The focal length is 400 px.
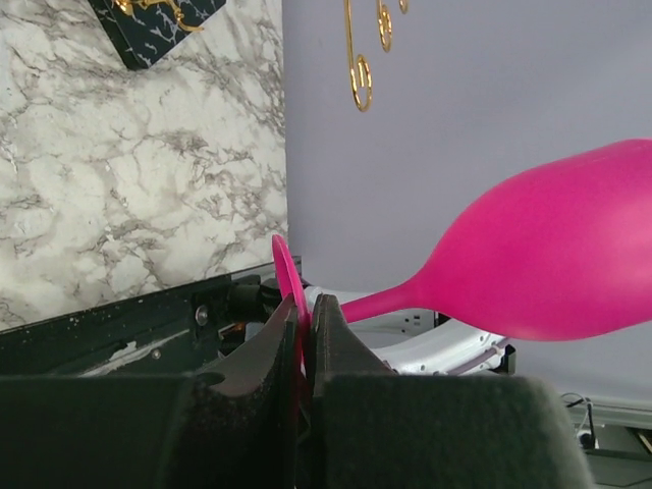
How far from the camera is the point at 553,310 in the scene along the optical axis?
15.0 centimetres

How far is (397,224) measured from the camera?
2.845ft

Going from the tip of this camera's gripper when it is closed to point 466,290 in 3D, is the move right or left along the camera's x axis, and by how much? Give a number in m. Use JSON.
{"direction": "right", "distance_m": 0.061}

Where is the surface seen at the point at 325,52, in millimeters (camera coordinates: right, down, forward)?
(-10, -437, 878)

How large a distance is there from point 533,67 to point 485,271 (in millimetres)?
775

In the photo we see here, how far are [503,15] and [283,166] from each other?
530 millimetres

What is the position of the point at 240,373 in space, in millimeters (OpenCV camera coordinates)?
(-17, 23, 76)

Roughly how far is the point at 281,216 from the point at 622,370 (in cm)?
74.6

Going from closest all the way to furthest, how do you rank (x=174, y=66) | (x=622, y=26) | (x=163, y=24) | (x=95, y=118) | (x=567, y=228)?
1. (x=567, y=228)
2. (x=95, y=118)
3. (x=163, y=24)
4. (x=174, y=66)
5. (x=622, y=26)

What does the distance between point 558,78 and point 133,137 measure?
744mm

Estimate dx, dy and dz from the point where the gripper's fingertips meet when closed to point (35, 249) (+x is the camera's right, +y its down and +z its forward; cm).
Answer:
(-26.6, -1.9, 21.8)

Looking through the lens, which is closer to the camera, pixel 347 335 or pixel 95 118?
pixel 347 335

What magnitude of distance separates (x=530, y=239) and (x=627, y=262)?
0.104 ft

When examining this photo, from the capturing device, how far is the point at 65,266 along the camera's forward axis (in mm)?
395

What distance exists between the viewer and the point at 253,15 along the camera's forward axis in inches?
29.63

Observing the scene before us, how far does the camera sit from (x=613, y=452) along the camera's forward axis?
28.80 inches

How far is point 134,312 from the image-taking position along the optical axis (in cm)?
48.3

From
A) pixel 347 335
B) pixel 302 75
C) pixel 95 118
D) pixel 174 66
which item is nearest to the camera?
pixel 347 335

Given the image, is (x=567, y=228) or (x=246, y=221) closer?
(x=567, y=228)

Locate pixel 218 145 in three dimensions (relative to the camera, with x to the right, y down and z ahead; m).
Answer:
(-0.181, -0.170, 0.648)

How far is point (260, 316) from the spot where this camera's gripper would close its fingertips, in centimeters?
51.6

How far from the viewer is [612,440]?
2.464 feet

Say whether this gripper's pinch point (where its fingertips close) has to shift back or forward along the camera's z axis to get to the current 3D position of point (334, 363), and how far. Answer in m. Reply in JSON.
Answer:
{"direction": "back", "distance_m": 0.068}

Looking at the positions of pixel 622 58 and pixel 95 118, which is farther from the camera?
pixel 622 58

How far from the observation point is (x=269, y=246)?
82.6 cm

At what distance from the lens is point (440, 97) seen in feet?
2.672

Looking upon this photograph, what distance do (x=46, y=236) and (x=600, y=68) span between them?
35.40 inches
